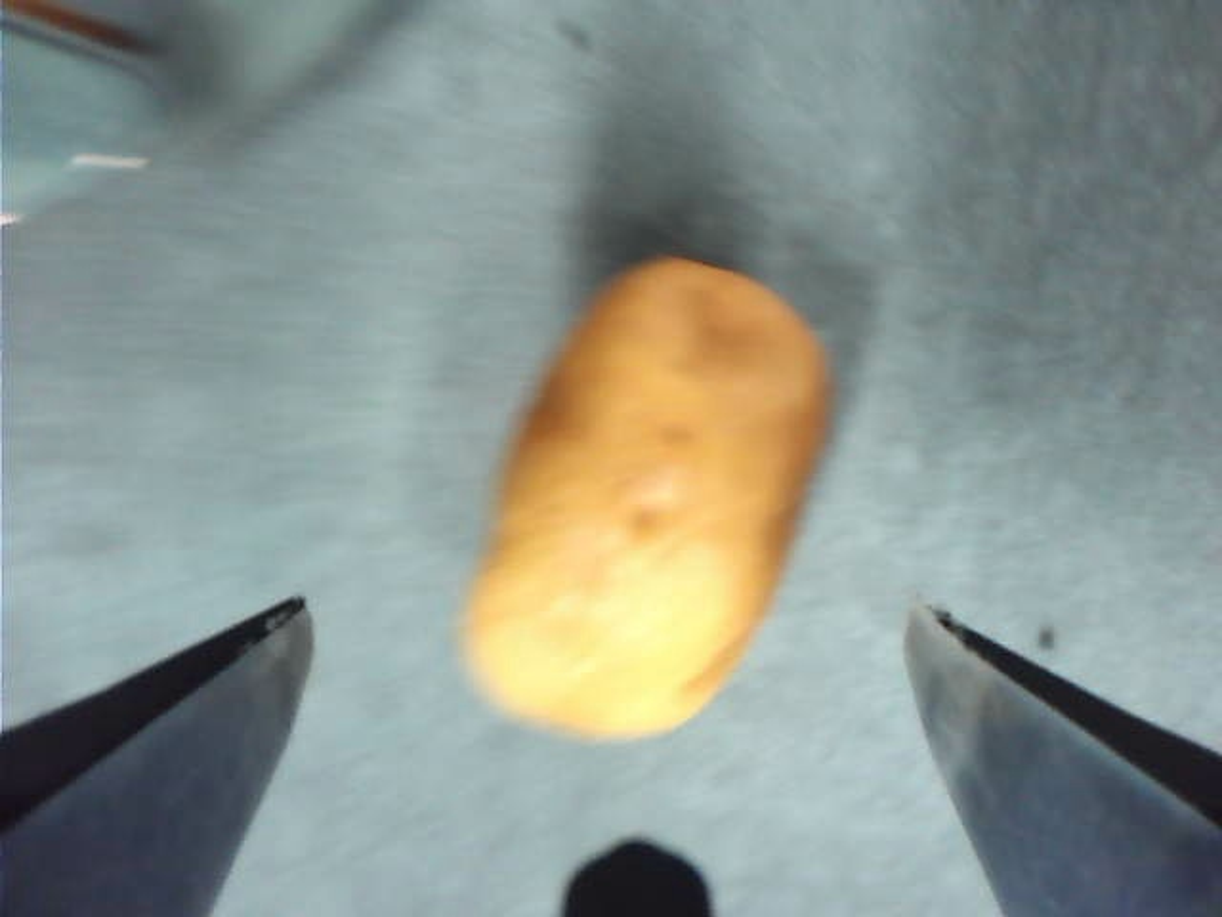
would the potato be more than 20 millimetres across
yes
What depth would a depth sensor at the camera report for the potato? Give it in mm. Spell it out.
one hundred forty-eight millimetres
What's your best estimate of how long the potato is? Give it in mm. Spell it out.
ninety millimetres
